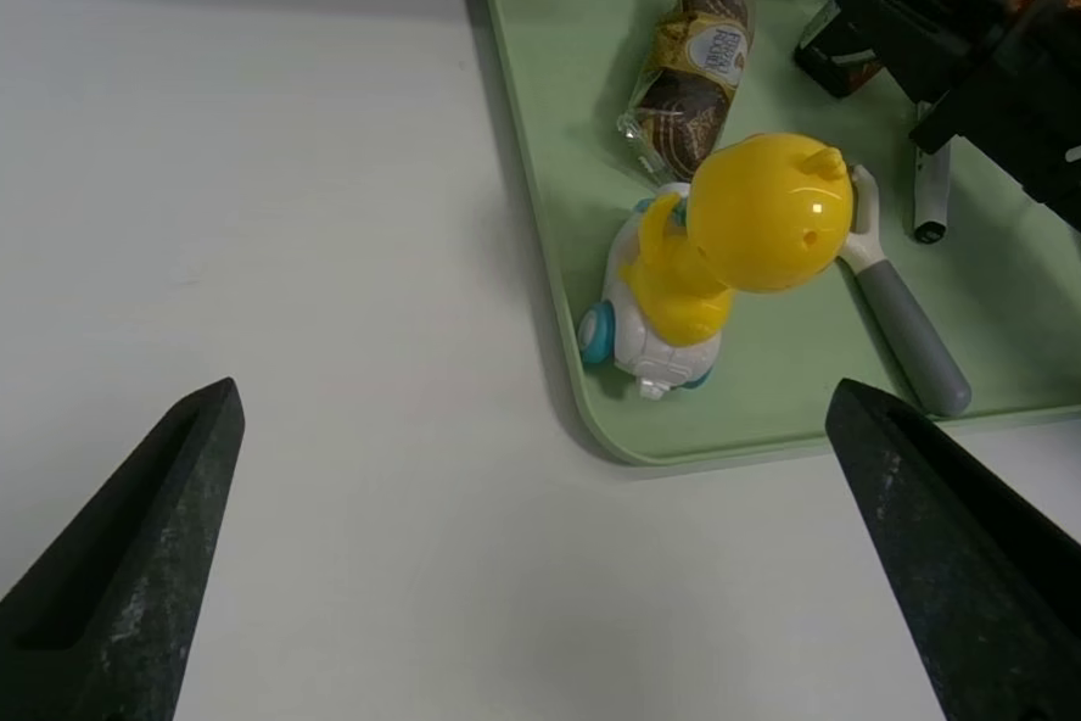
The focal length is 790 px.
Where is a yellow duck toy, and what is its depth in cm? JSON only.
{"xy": [740, 232], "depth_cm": 25.6}
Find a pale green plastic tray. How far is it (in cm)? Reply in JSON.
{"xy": [1015, 286], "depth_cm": 45.3}
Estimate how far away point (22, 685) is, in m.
0.069
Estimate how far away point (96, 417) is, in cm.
27.1
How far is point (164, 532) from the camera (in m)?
0.089
